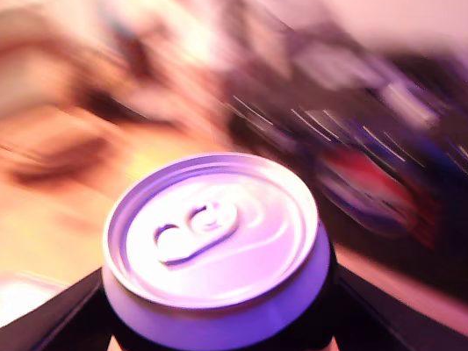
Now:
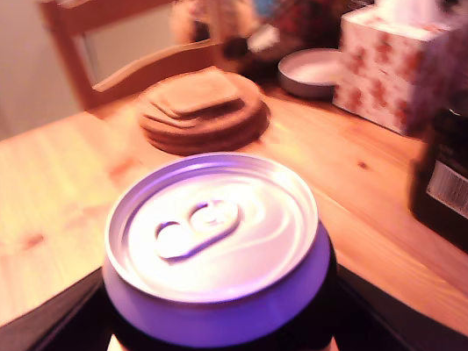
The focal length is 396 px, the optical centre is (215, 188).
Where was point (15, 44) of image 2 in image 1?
out of view
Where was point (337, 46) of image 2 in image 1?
hidden
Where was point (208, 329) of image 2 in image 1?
moved
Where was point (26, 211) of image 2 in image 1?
out of view
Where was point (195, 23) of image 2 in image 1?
[77, 89]
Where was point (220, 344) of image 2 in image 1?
moved
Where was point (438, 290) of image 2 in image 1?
hidden
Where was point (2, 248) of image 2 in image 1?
out of view
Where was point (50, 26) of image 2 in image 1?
out of view
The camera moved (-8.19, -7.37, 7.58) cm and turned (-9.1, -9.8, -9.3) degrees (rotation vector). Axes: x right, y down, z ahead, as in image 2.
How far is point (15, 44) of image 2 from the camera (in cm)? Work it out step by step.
Same point in image 1: out of view, so can't triangulate
Depth ≈ 150.9 cm
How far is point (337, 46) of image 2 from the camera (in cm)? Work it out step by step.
Same point in image 1: hidden, so can't triangulate
Depth ≈ 68.9 cm
